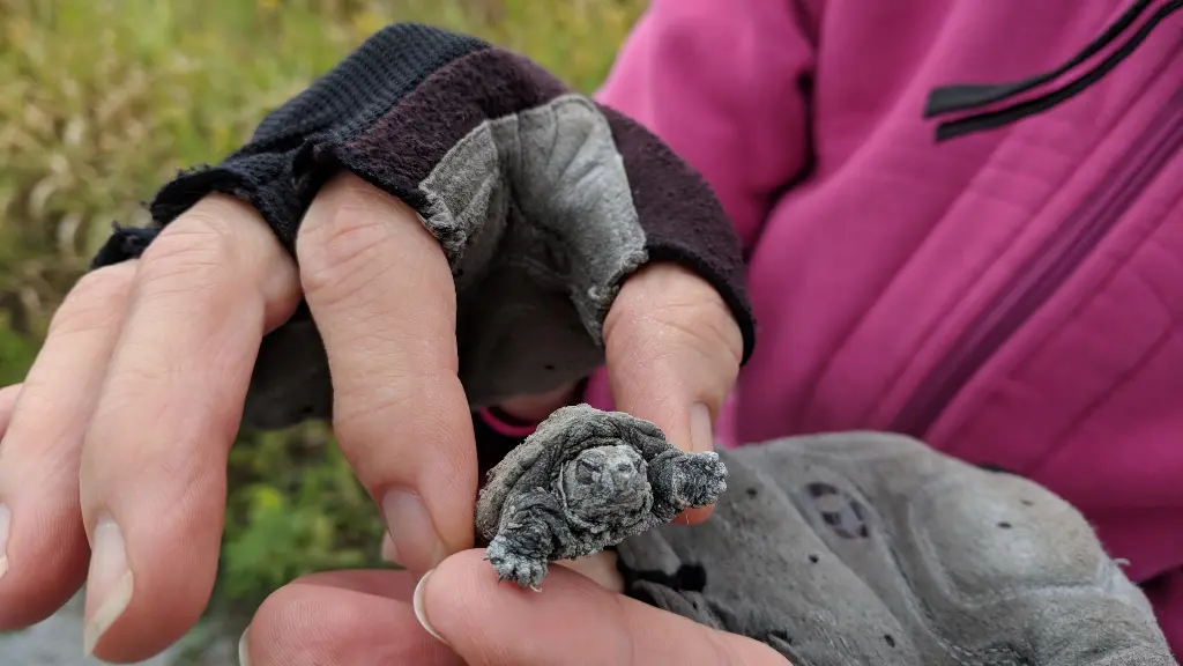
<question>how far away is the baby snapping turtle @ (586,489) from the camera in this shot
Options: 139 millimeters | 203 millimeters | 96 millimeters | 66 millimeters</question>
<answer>139 millimeters</answer>
